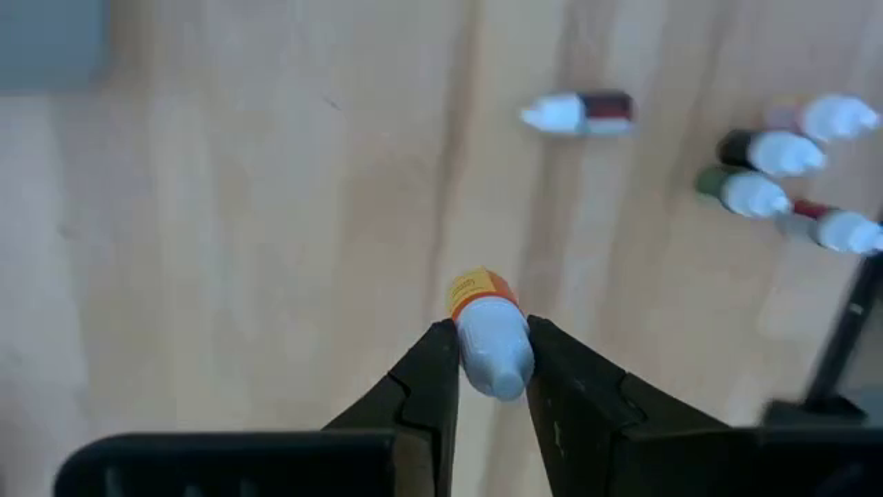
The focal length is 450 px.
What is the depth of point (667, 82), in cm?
21.0
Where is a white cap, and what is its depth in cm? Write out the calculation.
Location: (486, 333)
Endpoints: (489, 297), (503, 399)
Apparent size = sqrt((503 - 489)^2 + (399 - 297)^2) = 103 px
Actual size ≈ 2.2 cm
Depth = focal length * actual size / apparent size = 450 * 2.2 / 103 = 9.6 cm
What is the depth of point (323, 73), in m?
0.21
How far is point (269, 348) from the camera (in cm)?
25.2
